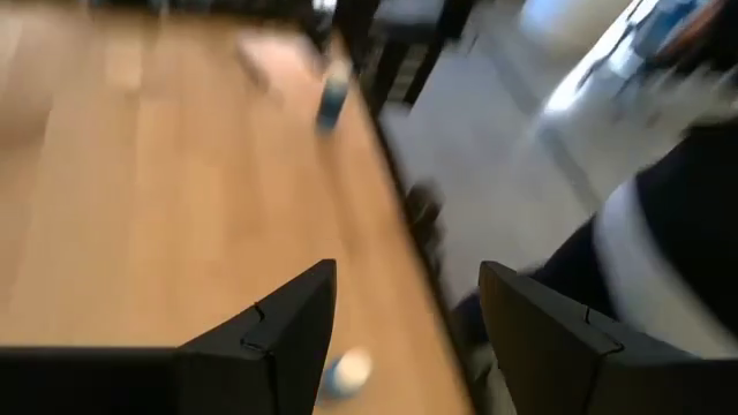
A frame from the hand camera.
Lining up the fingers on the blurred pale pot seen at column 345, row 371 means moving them 33 millimeters to the left and 172 millimeters down.
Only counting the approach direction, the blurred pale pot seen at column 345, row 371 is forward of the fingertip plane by 145 millimeters.
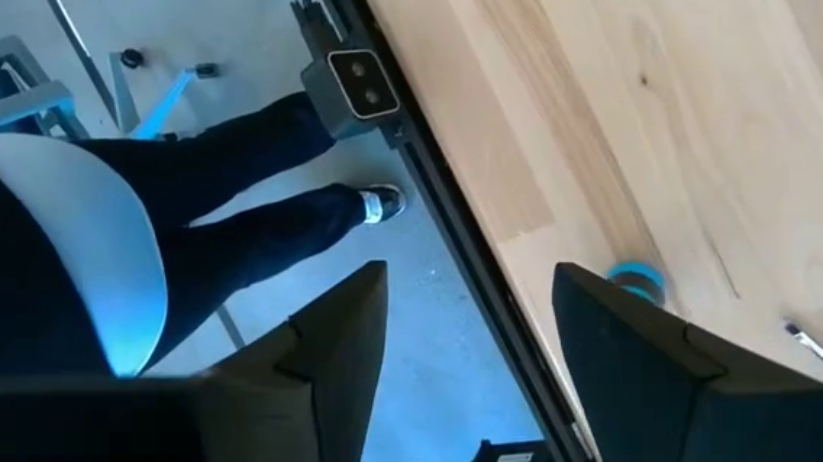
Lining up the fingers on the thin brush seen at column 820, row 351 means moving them 189 millimeters to the right and 100 millimeters down.
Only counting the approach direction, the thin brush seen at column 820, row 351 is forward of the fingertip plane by 101 millimeters.
